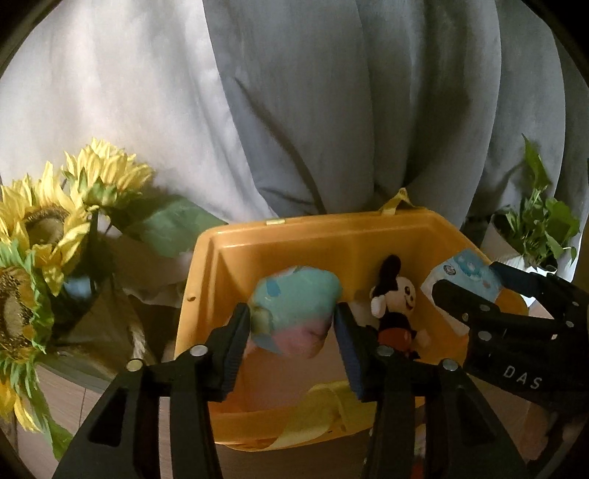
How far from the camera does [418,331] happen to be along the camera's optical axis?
25.3 cm

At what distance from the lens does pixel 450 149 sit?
0.189m

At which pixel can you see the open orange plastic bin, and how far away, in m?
(279, 251), 0.236 m

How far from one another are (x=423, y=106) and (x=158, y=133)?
1.049 feet

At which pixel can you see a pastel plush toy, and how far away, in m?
(294, 313), 0.105 m

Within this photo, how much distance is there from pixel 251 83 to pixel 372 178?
175 mm

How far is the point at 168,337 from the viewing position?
0.881ft

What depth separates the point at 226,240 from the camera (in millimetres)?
220

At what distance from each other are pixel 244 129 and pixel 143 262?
21.3 cm

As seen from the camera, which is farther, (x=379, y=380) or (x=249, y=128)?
(x=249, y=128)

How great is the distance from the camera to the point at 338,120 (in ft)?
0.598

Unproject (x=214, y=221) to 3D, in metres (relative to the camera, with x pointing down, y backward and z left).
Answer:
(-0.031, -0.230, 0.083)

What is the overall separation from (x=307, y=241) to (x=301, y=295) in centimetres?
13.2

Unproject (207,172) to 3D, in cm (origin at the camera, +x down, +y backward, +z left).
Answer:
(-7.8, -20.7, 8.4)

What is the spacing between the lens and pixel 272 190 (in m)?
0.306

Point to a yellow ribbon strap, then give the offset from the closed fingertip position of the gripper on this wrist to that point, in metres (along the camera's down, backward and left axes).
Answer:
[320, 412], offset (0.039, 0.047, -0.013)

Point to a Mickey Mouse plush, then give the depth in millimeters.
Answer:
(396, 306), 240 millimeters

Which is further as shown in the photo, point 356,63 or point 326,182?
point 326,182

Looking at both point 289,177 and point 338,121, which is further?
point 289,177

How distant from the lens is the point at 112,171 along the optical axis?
113mm

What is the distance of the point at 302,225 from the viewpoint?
0.758 feet
